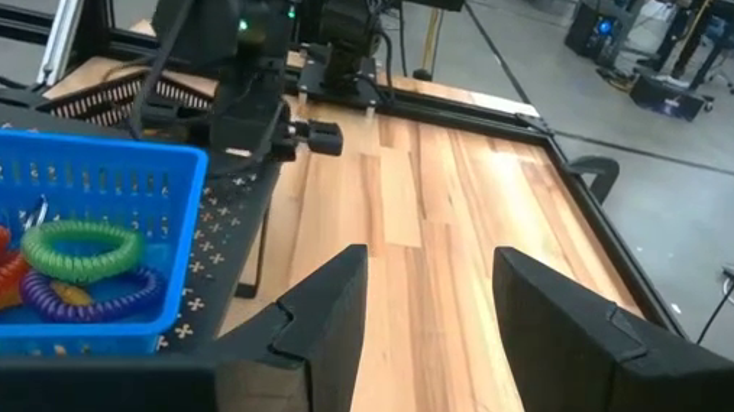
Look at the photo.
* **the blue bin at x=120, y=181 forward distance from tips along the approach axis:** 12.4 centimetres.
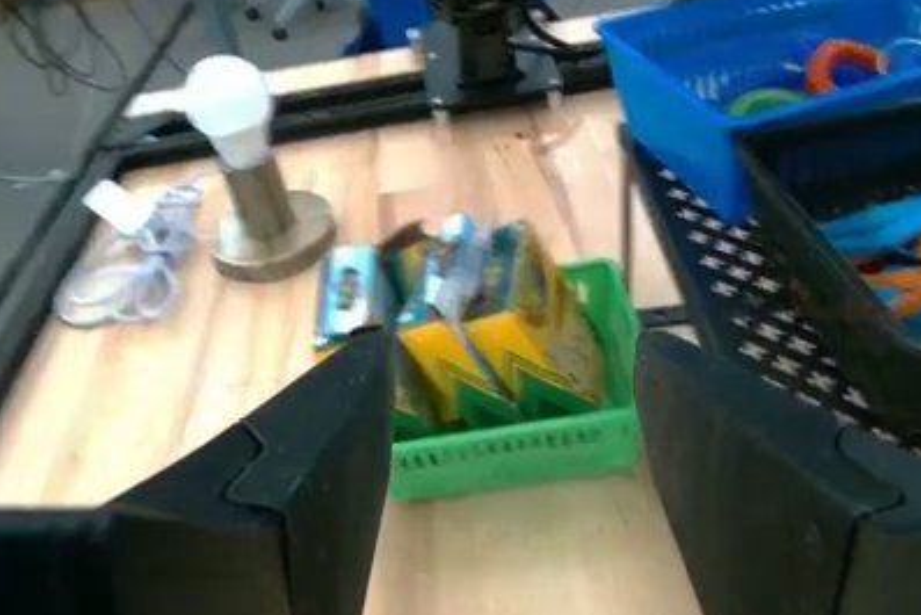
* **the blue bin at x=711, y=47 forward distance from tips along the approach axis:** 32.9 centimetres.
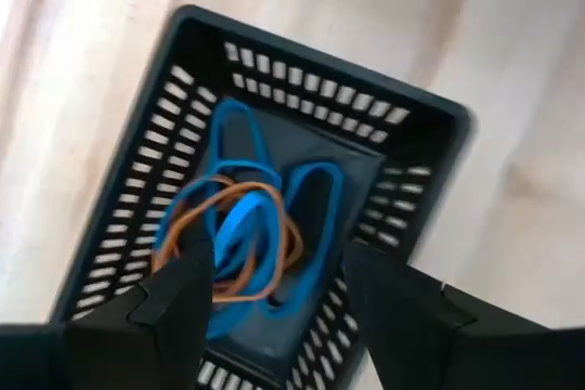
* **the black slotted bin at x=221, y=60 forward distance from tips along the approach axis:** 5.8 centimetres.
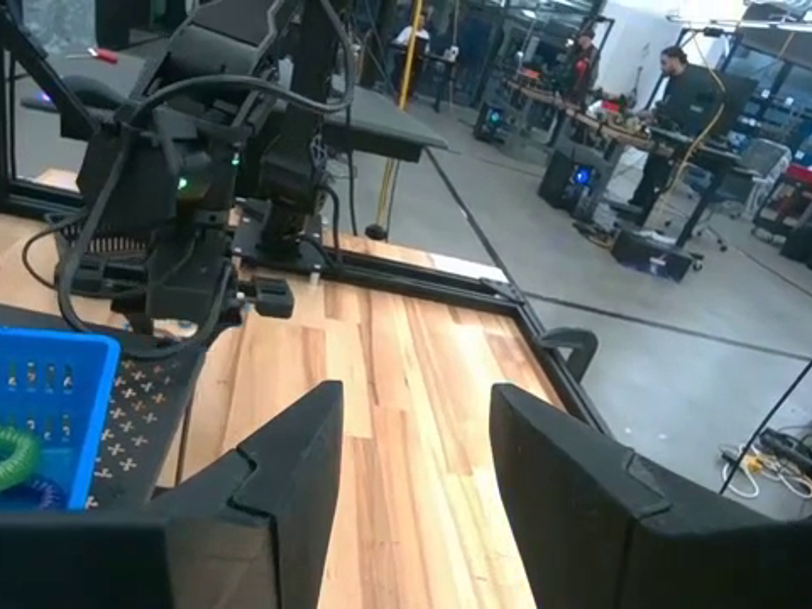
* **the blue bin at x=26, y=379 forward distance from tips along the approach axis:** 11.4 centimetres.
